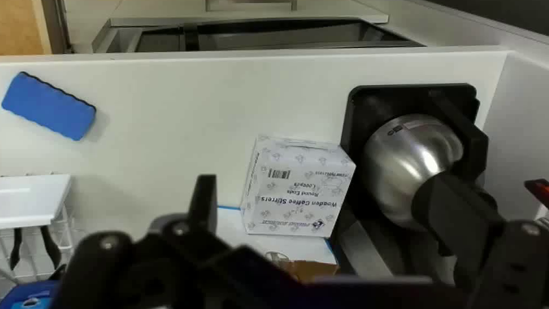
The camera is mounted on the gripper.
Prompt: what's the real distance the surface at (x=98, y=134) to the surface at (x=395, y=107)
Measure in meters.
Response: 0.449

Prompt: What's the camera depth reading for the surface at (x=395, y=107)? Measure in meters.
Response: 0.626

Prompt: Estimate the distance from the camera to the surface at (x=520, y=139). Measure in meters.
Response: 0.651

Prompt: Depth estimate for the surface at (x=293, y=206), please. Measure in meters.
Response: 0.631

